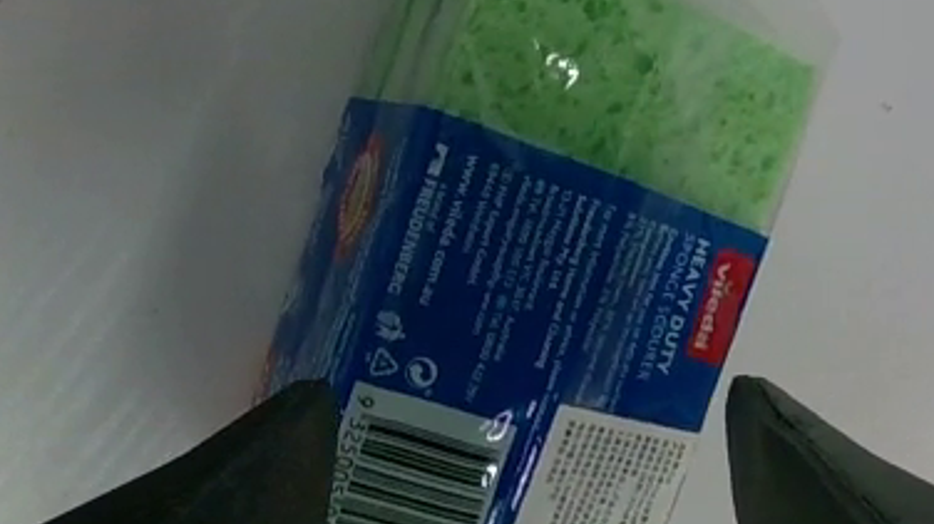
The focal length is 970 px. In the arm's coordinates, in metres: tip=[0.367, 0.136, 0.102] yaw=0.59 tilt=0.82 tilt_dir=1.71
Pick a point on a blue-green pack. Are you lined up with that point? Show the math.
Blue-green pack: at (562, 257)
Going straight down, the gripper lands at: (494, 383)
Gap right in the picture ~ 0.012 m
Gap up in the picture ~ 0.020 m
Picture right, in the arm's axes = (cos(yaw), sin(yaw)) = (cos(0.59), sin(0.59)) = (0.831, 0.556)
Picture up, in the arm's axes = (-sin(yaw), cos(yaw)) = (-0.556, 0.831)
Move = gap right * picture right + gap up * picture up = 0.012 * (0.831, 0.556) + 0.020 * (-0.556, 0.831) = (-0.001, 0.023) m
Target = tip + move = (0.367, 0.136) + (-0.001, 0.023) = (0.366, 0.159) m
Distance to move = sqrt((-0.001)**2 + 0.023**2) = 0.023 m
Lined up (within 0.02 m)? 0.023 >= 0.02, so no
